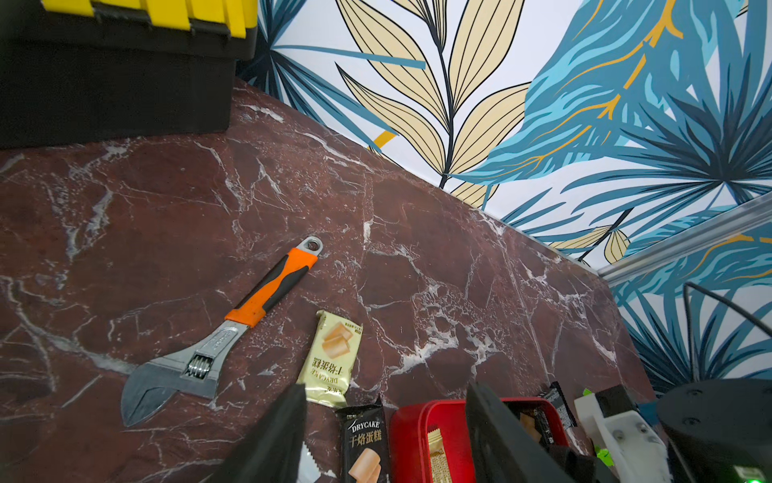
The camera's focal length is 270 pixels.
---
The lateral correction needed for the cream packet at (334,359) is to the left.
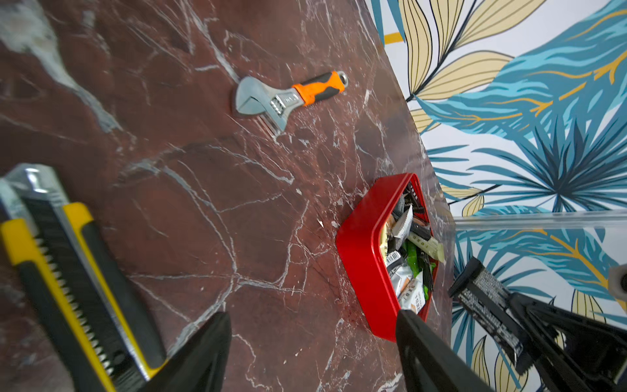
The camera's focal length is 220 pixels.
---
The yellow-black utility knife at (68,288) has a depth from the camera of eleven centimetres.
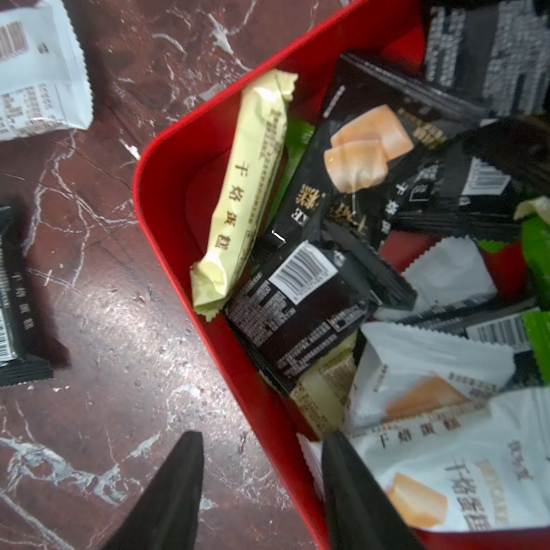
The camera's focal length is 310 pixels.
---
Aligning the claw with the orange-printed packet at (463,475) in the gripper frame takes seven centimetres to the right and two centimetres down.
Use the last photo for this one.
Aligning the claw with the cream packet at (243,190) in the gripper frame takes one centimetre to the left and six centimetres up.
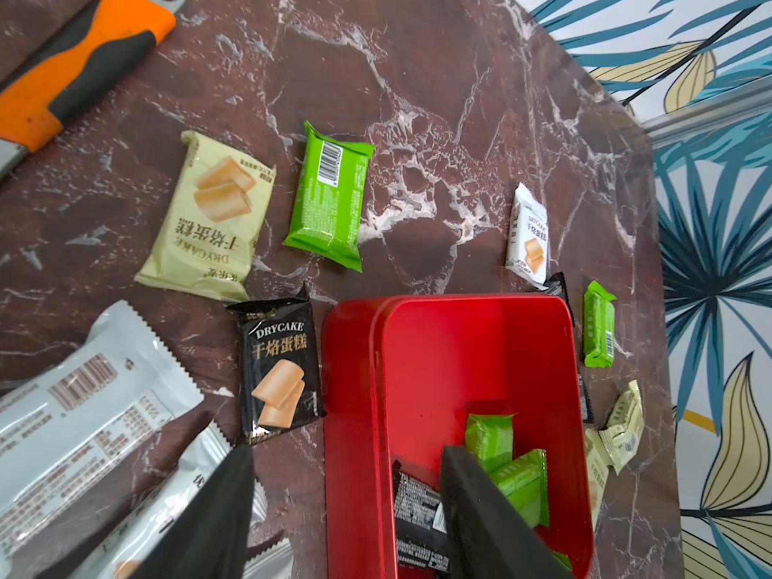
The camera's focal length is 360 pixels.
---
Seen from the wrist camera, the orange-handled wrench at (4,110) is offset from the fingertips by fourteen centimetres to the left.
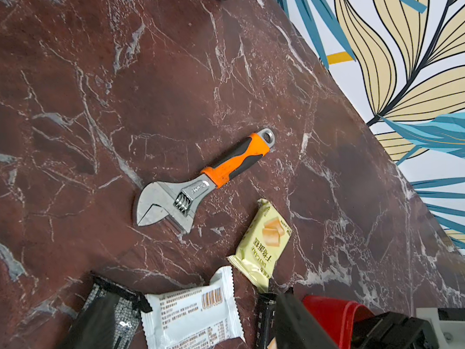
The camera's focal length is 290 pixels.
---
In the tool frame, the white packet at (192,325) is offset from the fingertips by zero centimetres to the left, fourteen centimetres down and nine centimetres forward.
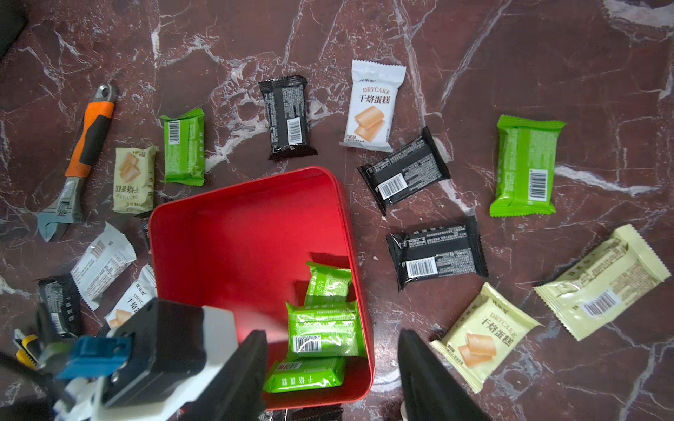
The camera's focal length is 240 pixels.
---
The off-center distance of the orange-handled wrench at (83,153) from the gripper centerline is thirty-one centimetres to the left.
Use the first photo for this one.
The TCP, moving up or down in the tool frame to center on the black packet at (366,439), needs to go sixteen centimetres down.
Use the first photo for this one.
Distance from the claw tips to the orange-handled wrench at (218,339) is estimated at nineteen centimetres.
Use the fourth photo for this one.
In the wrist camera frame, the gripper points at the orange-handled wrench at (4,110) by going up.
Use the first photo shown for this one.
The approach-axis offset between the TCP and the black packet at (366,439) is seven centimetres.
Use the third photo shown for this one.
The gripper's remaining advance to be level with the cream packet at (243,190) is four centimetres.
